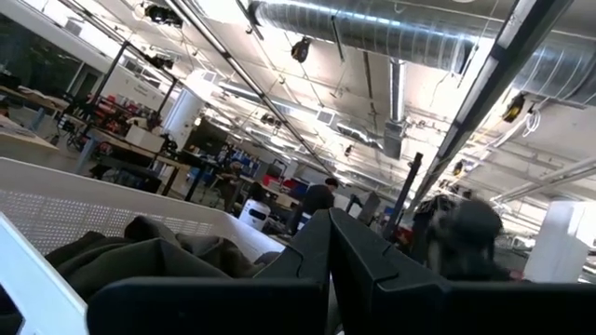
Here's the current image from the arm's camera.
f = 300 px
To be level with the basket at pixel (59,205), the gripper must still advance 17 cm.
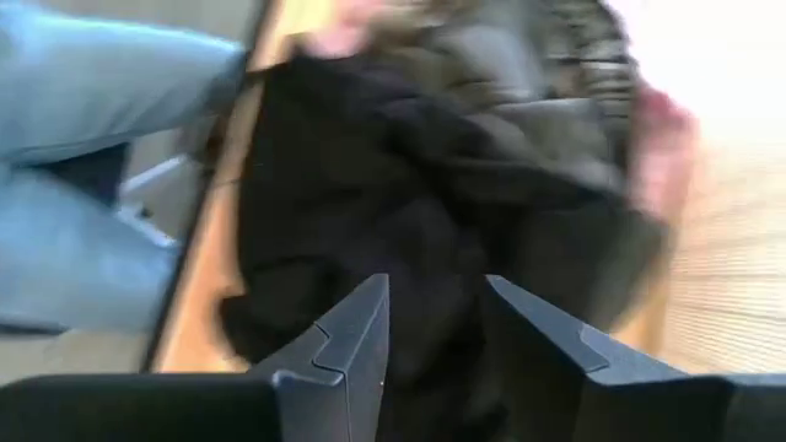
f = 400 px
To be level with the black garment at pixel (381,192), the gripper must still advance 17 cm.
